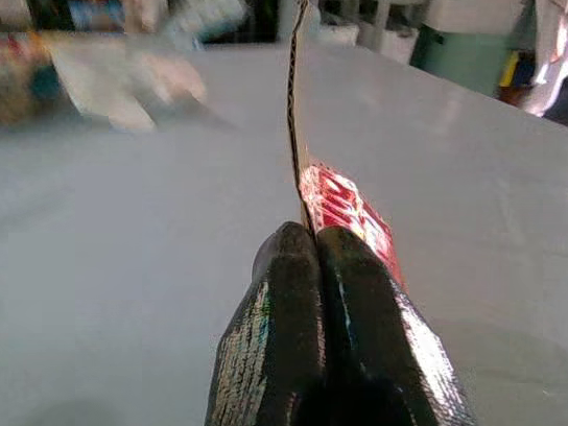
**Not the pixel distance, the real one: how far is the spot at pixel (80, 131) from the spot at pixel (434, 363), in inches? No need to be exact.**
Around 15 in

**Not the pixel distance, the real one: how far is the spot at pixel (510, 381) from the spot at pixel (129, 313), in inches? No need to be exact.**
Around 7 in

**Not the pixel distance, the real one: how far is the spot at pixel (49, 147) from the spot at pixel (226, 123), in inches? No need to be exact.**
Around 6 in

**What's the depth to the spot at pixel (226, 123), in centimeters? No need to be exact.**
Around 41 cm

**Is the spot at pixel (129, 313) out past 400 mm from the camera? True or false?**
False

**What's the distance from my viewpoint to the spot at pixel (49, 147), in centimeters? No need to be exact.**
Around 33 cm

